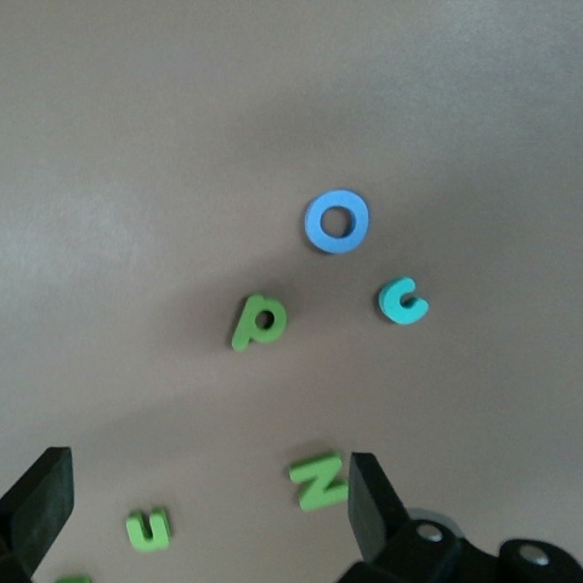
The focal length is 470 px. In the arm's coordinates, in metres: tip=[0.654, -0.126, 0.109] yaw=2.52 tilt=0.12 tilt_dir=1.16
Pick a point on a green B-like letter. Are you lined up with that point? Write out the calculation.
Green B-like letter: pixel (249, 330)
Where the gripper would land: (218, 367)
Gap right in the image ≈ 0.018 m
Gap up in the image ≈ 0.024 m
Image right, in the arm's axes = (cos(yaw), sin(yaw)) = (cos(2.52), sin(2.52)) = (-0.813, 0.582)
Image up, in the arm's axes = (-sin(yaw), cos(yaw)) = (-0.582, -0.813)
Move = gap right × image right + gap up × image up = 0.018 × (-0.813, 0.582) + 0.024 × (-0.582, -0.813) = (-0.029, -0.009) m
New position = tip + move = (0.654, -0.126) + (-0.029, -0.009) = (0.625, -0.135) m
Length of the move = √((-0.029)² + (-0.009)²) = 0.030 m
Lined up (within 0.02 m)? 0.030 ≥ 0.02, so no
